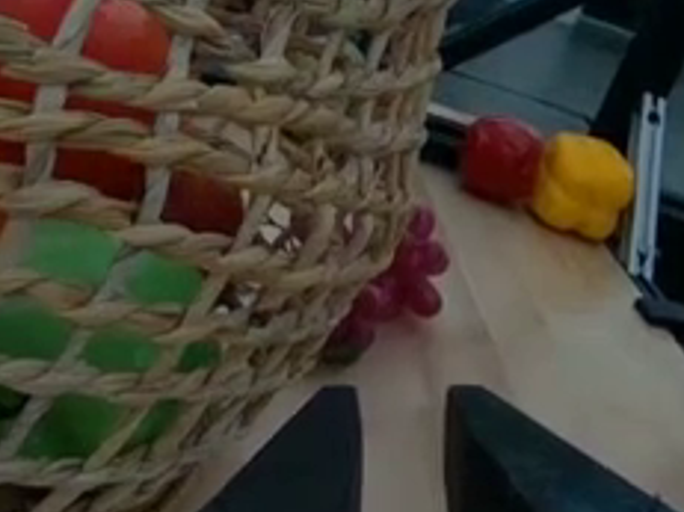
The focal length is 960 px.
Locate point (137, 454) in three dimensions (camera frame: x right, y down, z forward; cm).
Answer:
(-5.3, 5.2, 24.8)

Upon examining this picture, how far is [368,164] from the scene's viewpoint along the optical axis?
11.10 inches

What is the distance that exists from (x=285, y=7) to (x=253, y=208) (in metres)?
0.050

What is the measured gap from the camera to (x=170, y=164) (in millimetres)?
213

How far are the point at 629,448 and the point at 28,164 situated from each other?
348 mm

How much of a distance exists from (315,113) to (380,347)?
222mm

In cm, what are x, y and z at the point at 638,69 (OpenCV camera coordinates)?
(24.8, -15.6, 80.7)

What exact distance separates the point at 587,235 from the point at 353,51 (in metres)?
0.489

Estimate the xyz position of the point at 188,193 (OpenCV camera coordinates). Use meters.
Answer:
(-0.037, -0.015, 0.228)

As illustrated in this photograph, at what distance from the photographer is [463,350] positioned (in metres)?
0.479

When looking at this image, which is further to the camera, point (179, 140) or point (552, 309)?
point (552, 309)

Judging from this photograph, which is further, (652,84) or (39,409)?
(652,84)

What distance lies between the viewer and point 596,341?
0.551 m

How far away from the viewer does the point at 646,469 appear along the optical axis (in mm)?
444

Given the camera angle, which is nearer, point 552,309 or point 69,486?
point 69,486

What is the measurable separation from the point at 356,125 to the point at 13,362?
11.5 cm

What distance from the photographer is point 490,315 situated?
530 mm

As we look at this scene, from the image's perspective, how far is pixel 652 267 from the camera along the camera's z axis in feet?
2.298

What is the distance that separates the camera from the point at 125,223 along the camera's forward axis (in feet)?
0.694

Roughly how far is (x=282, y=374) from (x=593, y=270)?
0.408m

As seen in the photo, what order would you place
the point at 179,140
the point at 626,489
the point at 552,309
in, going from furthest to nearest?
the point at 552,309
the point at 179,140
the point at 626,489

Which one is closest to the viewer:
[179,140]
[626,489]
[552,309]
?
[626,489]

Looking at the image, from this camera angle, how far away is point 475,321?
515 millimetres
